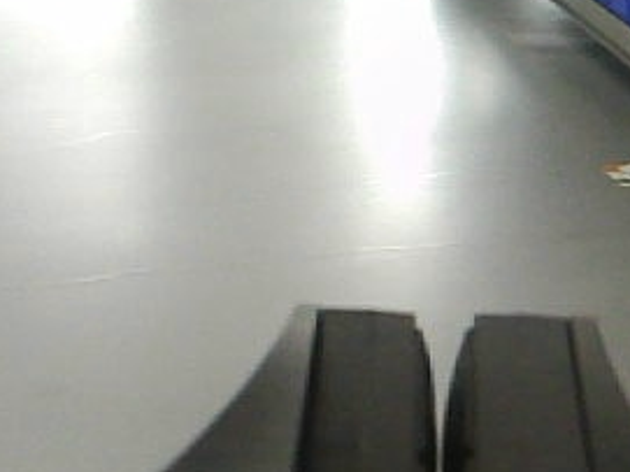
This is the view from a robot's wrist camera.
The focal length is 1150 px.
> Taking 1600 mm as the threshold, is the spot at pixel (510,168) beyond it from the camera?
yes
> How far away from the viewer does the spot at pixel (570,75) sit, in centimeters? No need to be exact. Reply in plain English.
Seen from the camera, the spot at pixel (570,75) lies at a depth of 288 cm.
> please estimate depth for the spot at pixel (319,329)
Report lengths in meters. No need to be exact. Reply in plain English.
The spot at pixel (319,329) is at a depth of 0.11 m.
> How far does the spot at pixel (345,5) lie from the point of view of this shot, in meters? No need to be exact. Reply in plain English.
From the viewpoint of this photo, the spot at pixel (345,5) is 3.39 m away.
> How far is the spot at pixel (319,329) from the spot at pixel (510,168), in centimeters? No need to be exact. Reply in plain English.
The vector from the spot at pixel (319,329) to the spot at pixel (510,168) has a length of 234 cm.
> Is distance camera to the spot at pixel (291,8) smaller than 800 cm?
yes
